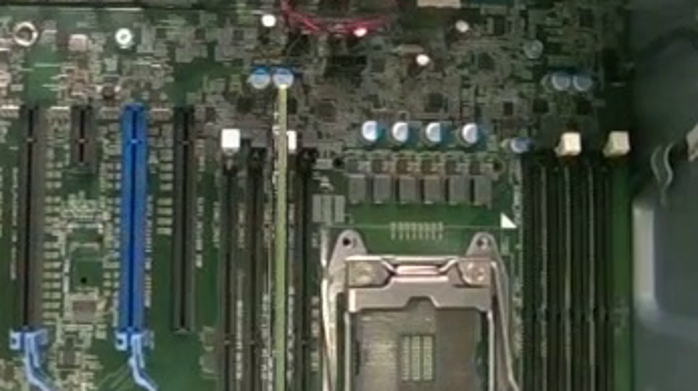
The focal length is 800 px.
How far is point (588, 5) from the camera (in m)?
0.335
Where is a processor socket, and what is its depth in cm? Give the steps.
Pixel: (422, 387)
Edge pixels: (327, 357), (509, 357)
Size in the image = 509 - 327 = 182 px
Real size ≈ 7.5 cm
Distance = focal length · real size / size in the image = 800 · 7.5 / 182 = 33.0 cm
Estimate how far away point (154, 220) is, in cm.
32.2
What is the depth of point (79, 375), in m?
0.318
